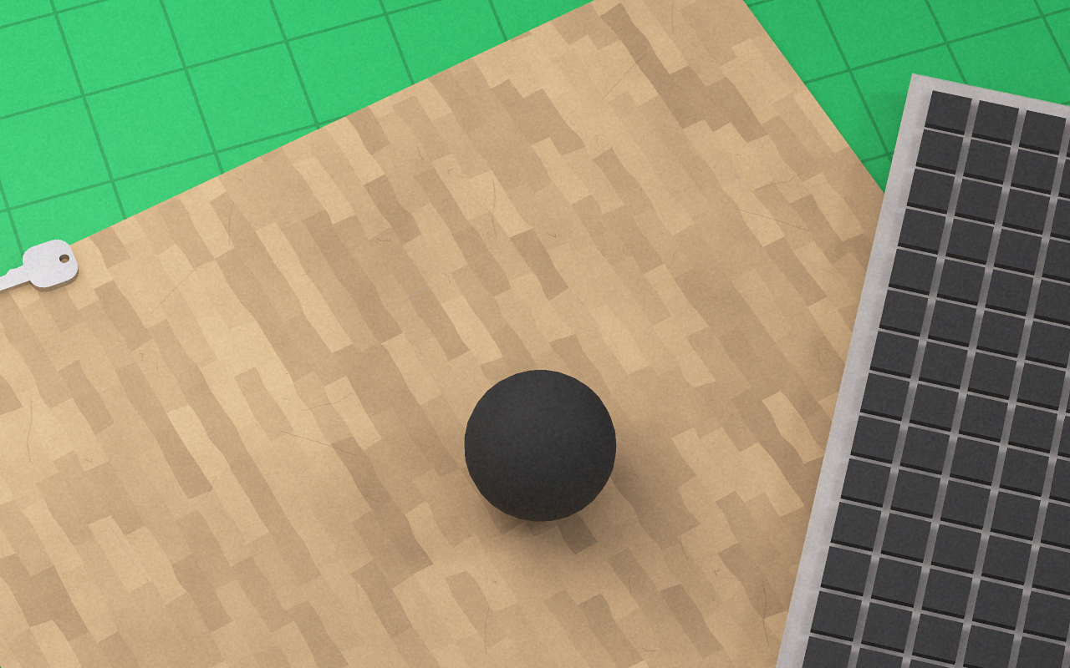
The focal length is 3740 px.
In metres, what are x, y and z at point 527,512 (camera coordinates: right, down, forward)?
(-0.003, 0.066, 1.380)

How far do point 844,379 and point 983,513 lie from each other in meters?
0.077

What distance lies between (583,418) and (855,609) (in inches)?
4.82

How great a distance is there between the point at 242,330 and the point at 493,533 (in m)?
0.131

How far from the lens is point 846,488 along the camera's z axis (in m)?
1.400

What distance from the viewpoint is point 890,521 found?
54.88 inches

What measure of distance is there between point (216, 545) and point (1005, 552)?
0.294m

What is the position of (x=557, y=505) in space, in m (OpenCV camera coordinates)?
(0.008, 0.063, 1.377)

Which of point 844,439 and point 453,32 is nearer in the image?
point 844,439

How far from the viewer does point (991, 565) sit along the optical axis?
4.546 feet

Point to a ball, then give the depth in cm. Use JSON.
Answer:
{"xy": [540, 445], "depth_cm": 136.5}

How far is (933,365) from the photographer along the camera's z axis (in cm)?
142.7

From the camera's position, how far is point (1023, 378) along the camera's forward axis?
1425mm

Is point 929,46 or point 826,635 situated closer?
point 826,635

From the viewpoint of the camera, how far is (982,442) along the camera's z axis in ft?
4.630

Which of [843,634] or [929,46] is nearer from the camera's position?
[843,634]

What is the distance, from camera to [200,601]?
1391 millimetres

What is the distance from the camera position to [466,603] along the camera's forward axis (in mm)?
1393
